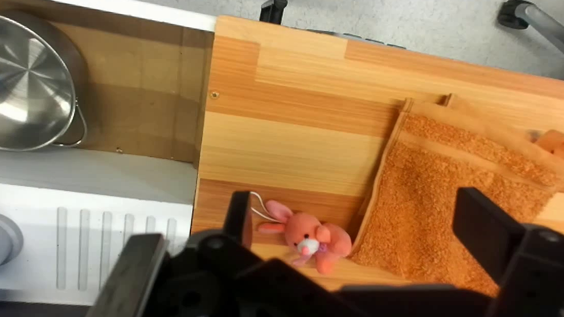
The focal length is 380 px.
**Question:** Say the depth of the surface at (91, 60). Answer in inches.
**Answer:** About 14.9 in from the camera.

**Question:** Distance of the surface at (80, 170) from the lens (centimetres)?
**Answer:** Estimated at 36.4 cm.

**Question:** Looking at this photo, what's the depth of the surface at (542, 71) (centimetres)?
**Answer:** Estimated at 96.4 cm.

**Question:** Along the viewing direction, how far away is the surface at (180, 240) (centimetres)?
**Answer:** Around 34.7 cm.

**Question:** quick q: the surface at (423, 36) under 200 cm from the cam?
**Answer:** Yes

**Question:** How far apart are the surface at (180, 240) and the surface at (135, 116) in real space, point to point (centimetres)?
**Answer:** Around 14.8 cm, point to point.

